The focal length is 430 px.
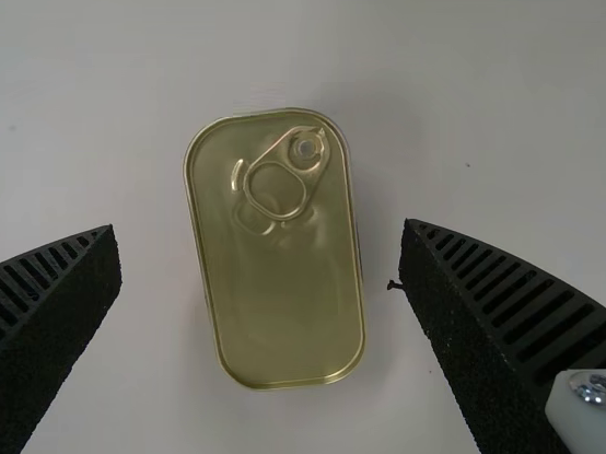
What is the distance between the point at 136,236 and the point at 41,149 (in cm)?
5.8

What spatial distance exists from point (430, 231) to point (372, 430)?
0.150 meters

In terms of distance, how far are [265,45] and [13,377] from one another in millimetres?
160

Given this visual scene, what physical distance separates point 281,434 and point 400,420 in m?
0.062

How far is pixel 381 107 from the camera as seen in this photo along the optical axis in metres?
0.195

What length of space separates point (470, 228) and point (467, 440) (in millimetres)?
114

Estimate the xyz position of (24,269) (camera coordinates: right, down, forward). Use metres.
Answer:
(-0.062, 0.009, 0.092)

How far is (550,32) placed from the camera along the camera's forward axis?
0.633 feet

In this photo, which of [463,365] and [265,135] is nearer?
[463,365]

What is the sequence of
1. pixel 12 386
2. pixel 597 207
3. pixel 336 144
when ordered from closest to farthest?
pixel 12 386 → pixel 336 144 → pixel 597 207

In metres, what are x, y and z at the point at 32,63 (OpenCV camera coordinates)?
(-0.119, -0.072, 0.184)

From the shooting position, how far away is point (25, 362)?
3.04 inches

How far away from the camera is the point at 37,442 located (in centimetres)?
21.6

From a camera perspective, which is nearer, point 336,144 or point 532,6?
point 336,144

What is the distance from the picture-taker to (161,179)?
0.641 feet

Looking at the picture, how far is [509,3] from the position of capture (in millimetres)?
190

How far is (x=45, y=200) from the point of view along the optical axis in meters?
0.194

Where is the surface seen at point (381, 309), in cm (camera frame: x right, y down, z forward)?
(3.8, 4.0, 21.1)

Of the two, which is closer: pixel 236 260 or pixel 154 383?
pixel 236 260

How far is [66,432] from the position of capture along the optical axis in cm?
21.5

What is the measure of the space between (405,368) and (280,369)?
0.083 m

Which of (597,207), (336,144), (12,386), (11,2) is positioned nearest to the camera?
(12,386)

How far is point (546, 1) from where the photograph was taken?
19.1 centimetres
